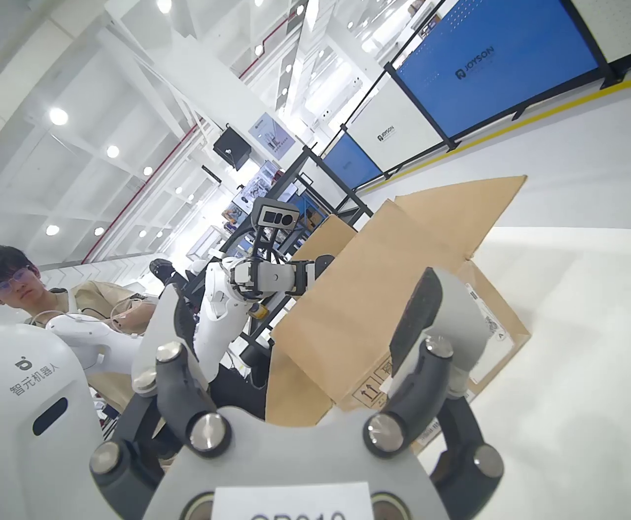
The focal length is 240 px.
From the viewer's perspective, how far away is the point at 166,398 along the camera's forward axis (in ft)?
0.212

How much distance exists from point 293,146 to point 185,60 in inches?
88.08

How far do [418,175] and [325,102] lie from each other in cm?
321.5

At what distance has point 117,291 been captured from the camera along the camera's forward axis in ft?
3.345

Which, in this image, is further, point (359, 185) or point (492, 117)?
point (359, 185)

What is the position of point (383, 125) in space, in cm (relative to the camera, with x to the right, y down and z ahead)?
(102.7, -186.3, 321.2)

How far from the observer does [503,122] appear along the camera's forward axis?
2.218 metres

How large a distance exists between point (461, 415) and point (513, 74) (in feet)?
9.222

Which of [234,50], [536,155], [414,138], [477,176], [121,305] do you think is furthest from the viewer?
[234,50]

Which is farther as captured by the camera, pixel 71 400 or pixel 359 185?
pixel 359 185

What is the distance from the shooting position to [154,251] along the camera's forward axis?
18.386ft

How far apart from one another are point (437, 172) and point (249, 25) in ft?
14.750

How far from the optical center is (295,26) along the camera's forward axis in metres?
4.554

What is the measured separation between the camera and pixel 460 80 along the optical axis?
2.077m

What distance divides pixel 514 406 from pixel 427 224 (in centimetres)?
26.2

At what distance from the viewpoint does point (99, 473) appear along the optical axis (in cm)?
5.3

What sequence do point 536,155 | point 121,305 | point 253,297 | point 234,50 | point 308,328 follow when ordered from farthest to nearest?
1. point 234,50
2. point 536,155
3. point 121,305
4. point 253,297
5. point 308,328

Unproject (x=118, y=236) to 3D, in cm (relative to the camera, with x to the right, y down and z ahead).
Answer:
(-421.8, -51.7, 510.4)

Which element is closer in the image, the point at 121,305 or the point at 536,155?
the point at 121,305

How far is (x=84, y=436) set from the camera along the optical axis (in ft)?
1.102

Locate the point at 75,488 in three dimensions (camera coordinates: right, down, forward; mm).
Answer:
(-329, 321, 292)

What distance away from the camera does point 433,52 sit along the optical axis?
79.13 inches

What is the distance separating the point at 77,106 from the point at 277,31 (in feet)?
12.749
